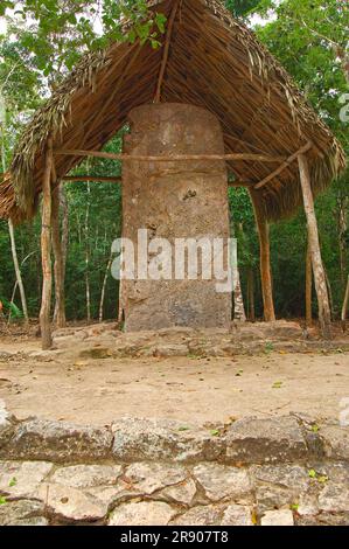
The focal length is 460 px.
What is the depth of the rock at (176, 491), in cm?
209.0
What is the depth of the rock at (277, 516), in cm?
194.1
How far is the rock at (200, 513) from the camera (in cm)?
197.4
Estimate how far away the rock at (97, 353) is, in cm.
512.9
